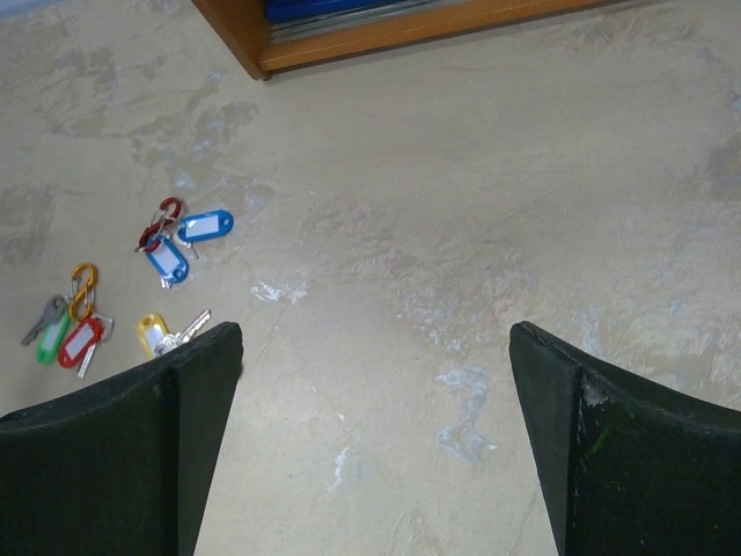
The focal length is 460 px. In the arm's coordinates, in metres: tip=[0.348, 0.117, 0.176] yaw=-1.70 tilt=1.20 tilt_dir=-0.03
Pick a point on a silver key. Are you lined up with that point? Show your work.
Silver key: pixel (54, 306)
Spot straight below the gripper: (442, 375)
Offset right in the image ≈ -0.330 m
Offset up in the image ≈ 0.067 m
Image right, in the arm's axes = (cos(yaw), sin(yaw)) = (cos(-1.70), sin(-1.70)) = (-0.129, -0.992)
Image up, in the arm's axes = (-sin(yaw), cos(yaw)) = (0.992, -0.129)
Move = offset right · image right + offset up · image up = -0.330 · (-0.129, -0.992) + 0.067 · (0.992, -0.129) = (0.109, 0.319) m
New position = tip + move = (0.348, 0.117) + (0.109, 0.319) = (0.457, 0.436) m
Distance to move = √(0.109² + 0.319²) = 0.337 m
Lined up (within 0.02 m)? 0.337 ≥ 0.02, so no
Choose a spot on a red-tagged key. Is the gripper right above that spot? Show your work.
Red-tagged key: pixel (88, 333)
Spot straight below the gripper: (442, 375)
Offset right in the image ≈ -0.289 m
Offset up in the image ≈ 0.042 m
Image right, in the arm's axes = (cos(yaw), sin(yaw)) = (cos(-1.70), sin(-1.70)) = (-0.129, -0.992)
Image up, in the arm's axes = (-sin(yaw), cos(yaw)) = (0.992, -0.129)
Move = offset right · image right + offset up · image up = -0.289 · (-0.129, -0.992) + 0.042 · (0.992, -0.129) = (0.079, 0.281) m
New position = tip + move = (0.348, 0.117) + (0.079, 0.281) = (0.427, 0.398) m
Distance to move = √(0.079² + 0.281²) = 0.292 m
Lined up (within 0.02 m)? 0.292 ≥ 0.02, so no
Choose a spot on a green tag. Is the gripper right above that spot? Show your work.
Green tag: pixel (54, 333)
Spot straight below the gripper: (442, 375)
Offset right in the image ≈ -0.324 m
Offset up in the image ≈ 0.044 m
Image right, in the arm's axes = (cos(yaw), sin(yaw)) = (cos(-1.70), sin(-1.70)) = (-0.129, -0.992)
Image up, in the arm's axes = (-sin(yaw), cos(yaw)) = (0.992, -0.129)
Move = offset right · image right + offset up · image up = -0.324 · (-0.129, -0.992) + 0.044 · (0.992, -0.129) = (0.085, 0.316) m
New position = tip + move = (0.348, 0.117) + (0.085, 0.316) = (0.433, 0.433) m
Distance to move = √(0.085² + 0.316²) = 0.327 m
Lined up (within 0.02 m)? 0.327 ≥ 0.02, so no
